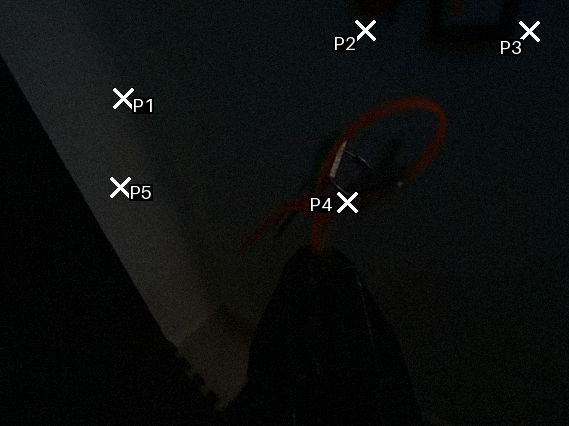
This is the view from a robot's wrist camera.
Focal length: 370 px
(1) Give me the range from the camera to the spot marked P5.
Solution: Approx. 82.5 centimetres
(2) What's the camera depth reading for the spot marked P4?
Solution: Approx. 10.2 centimetres
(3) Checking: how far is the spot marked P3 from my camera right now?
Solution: Approx. 30.2 centimetres
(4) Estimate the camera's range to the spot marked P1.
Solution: Approx. 79.8 centimetres
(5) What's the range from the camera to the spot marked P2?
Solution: Approx. 38.4 centimetres
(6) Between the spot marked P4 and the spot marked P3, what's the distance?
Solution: Approx. 30.9 centimetres
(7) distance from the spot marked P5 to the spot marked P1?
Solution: Approx. 19.3 centimetres
